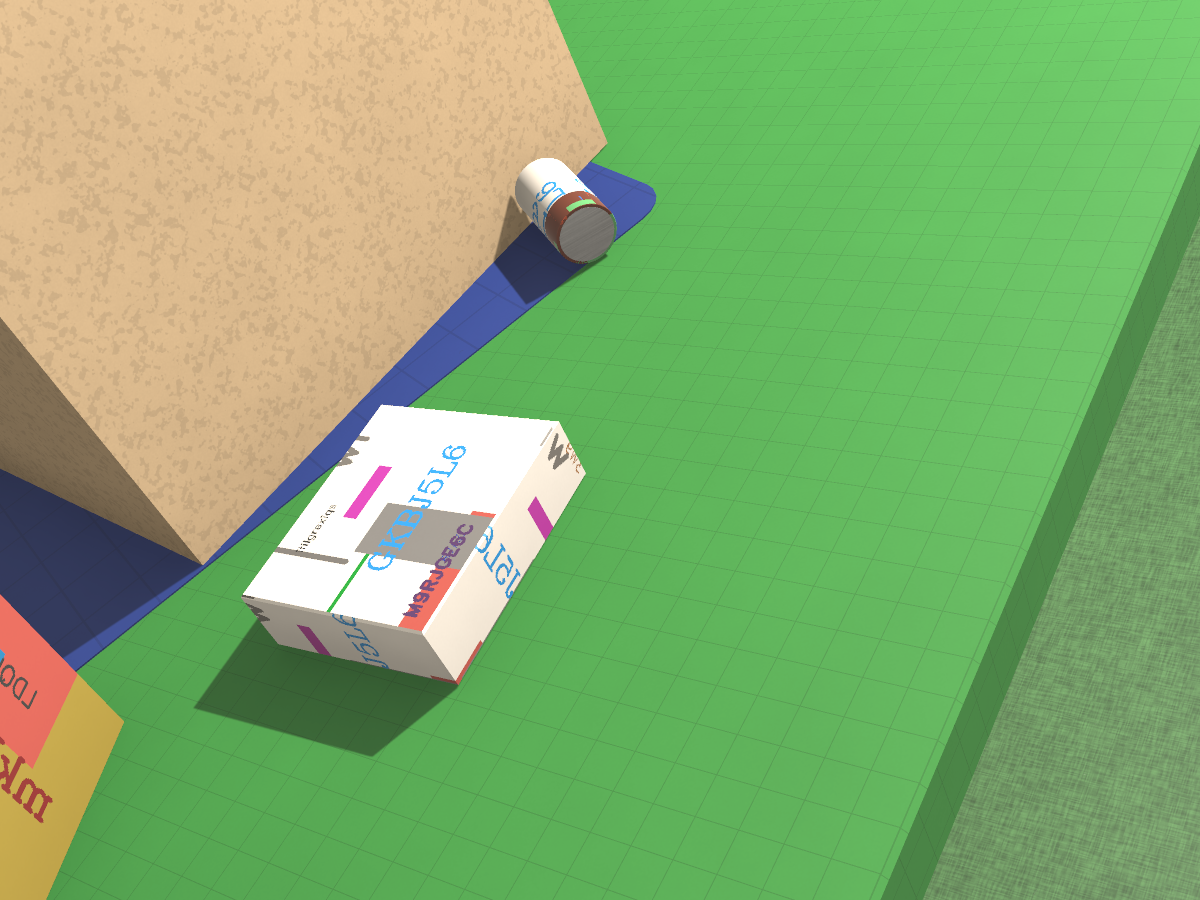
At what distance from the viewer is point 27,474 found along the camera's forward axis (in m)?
0.615

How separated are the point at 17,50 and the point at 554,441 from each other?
206mm

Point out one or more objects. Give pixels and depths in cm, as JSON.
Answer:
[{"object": "box", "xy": [417, 539], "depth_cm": 46.7}]

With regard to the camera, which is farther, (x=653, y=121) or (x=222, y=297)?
(x=653, y=121)

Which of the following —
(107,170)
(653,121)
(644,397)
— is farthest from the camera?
(653,121)

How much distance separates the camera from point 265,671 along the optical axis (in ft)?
1.605

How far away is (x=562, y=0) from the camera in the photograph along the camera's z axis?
2.548 feet

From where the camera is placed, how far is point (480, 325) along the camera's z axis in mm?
587

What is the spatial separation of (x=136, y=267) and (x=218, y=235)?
0.110 ft

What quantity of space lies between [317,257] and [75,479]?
0.129 meters

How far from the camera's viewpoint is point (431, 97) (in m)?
0.573

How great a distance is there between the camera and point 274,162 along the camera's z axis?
1.724 feet

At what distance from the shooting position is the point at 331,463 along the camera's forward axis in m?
0.557

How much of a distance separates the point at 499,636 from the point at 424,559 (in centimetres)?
3.4

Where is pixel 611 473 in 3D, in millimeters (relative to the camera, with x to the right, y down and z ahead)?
(4, 8, 497)

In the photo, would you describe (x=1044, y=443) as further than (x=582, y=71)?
No

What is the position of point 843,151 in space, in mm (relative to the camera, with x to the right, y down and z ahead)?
(97, -119, 584)

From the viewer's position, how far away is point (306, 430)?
563mm
